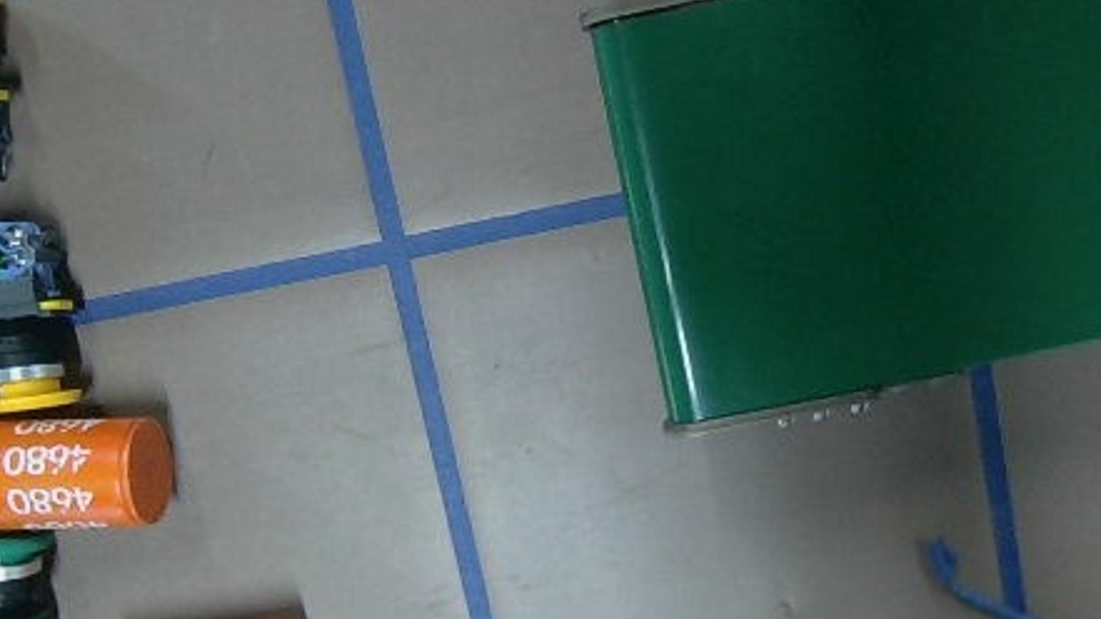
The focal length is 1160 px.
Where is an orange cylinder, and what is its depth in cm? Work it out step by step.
Pixel: (11, 475)
Opposite edges: (52, 419), (54, 526)
Size in pixels = sqrt((54 - 52)^2 + (526 - 419)^2) = 107 px
Actual size: about 4.4 cm
Distance = focal length * actual size / size in pixels = 1160 * 4.4 / 107 = 47.7 cm
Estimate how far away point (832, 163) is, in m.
0.421
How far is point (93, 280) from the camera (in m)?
0.496
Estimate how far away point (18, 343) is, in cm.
47.1
